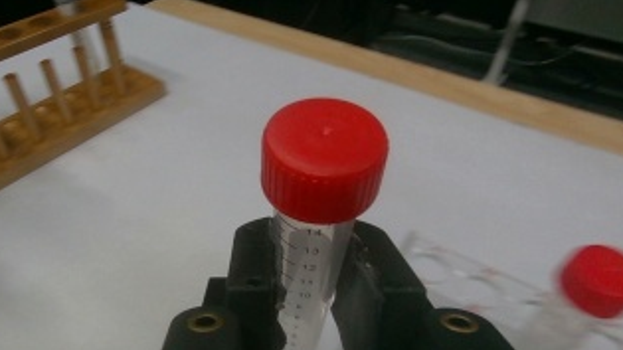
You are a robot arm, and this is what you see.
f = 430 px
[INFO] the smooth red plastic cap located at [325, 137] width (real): 0.7 inches
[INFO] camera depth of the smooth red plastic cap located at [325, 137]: 2.4 inches
